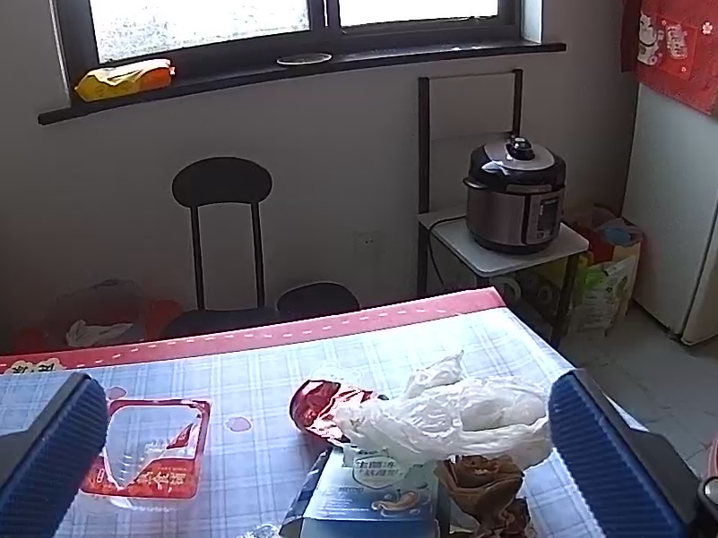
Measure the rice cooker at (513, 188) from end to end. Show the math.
Real size ≈ 31.6 cm
Endpoints: (505, 251), (520, 136)
Apparent size = √((520 − 505)² + (251 − 136)²) = 116 px
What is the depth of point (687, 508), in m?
0.064
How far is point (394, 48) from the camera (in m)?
1.580
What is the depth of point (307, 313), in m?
1.571
